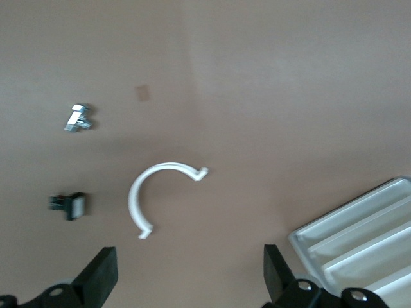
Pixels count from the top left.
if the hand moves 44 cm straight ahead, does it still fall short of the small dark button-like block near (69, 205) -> nope
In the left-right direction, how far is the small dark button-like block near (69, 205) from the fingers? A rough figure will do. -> left 26 cm
